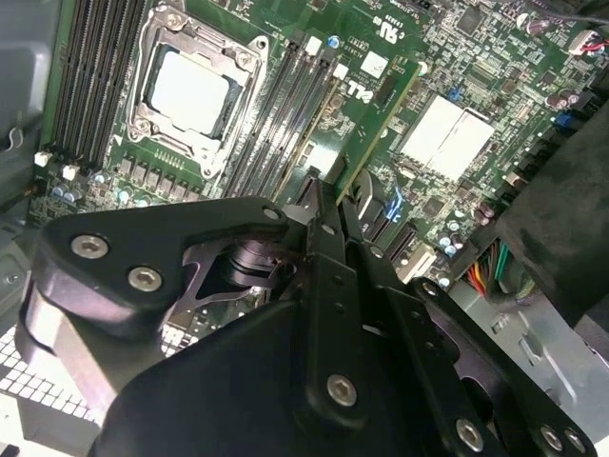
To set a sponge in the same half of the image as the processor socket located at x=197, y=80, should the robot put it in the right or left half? left
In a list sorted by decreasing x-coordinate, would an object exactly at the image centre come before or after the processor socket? before
